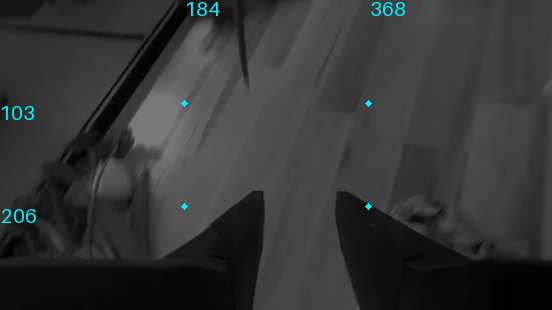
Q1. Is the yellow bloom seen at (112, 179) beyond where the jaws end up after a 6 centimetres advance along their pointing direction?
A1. Yep.

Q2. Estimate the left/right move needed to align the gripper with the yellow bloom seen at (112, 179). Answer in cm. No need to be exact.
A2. 16 centimetres to the left.

